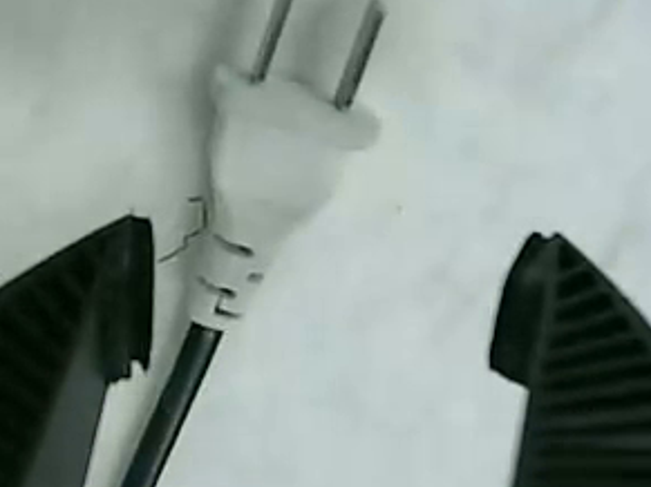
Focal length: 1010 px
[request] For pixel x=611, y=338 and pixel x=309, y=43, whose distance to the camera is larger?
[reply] Pixel x=309, y=43
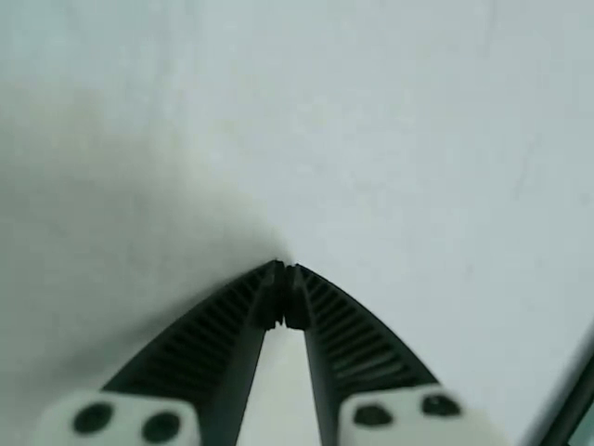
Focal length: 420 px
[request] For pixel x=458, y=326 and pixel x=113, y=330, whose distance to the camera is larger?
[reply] Pixel x=458, y=326
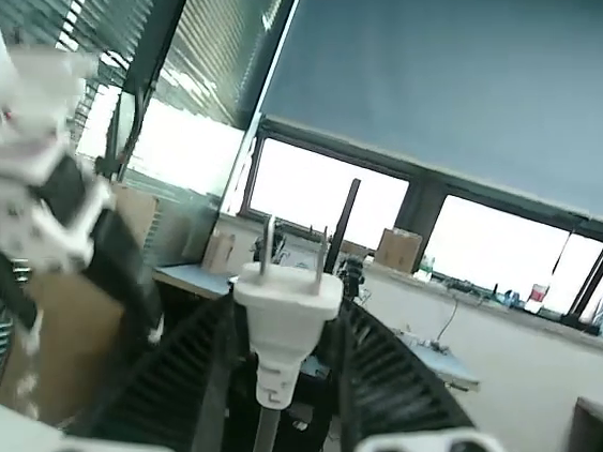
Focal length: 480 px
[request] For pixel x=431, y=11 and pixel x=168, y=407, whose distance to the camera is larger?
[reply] Pixel x=431, y=11
